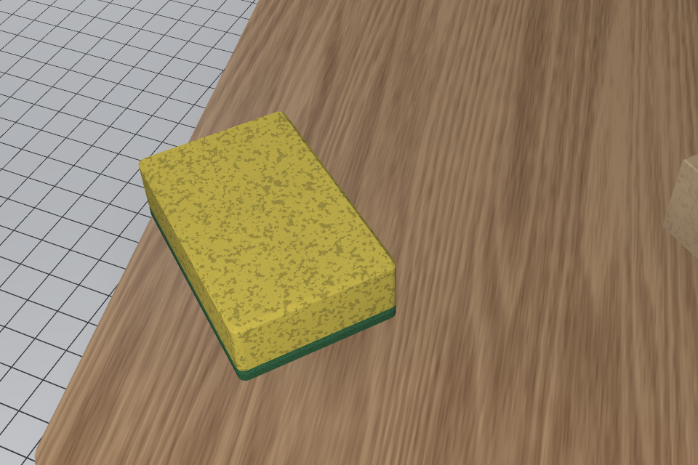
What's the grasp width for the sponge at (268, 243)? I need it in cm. 7.8 cm
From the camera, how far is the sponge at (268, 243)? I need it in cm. 40.4 cm
